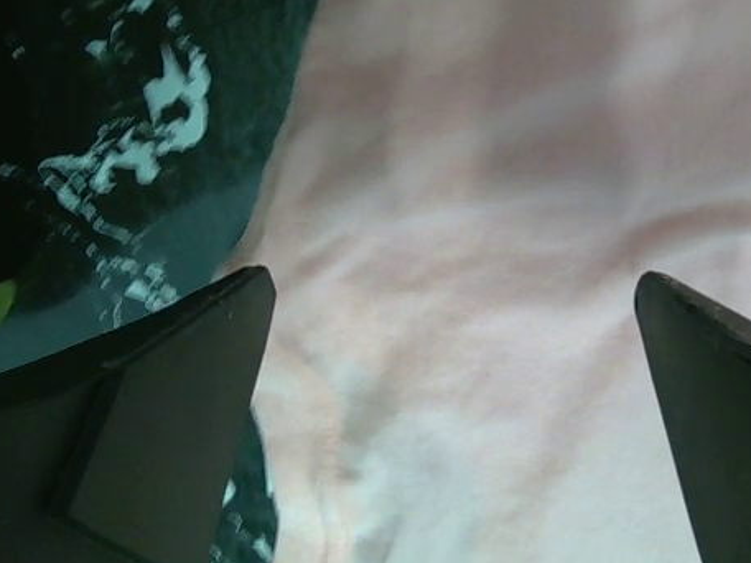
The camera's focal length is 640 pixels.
left or right from the fingertips to the pink cloth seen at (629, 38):
Right.
the pink cloth range from camera:
13cm.
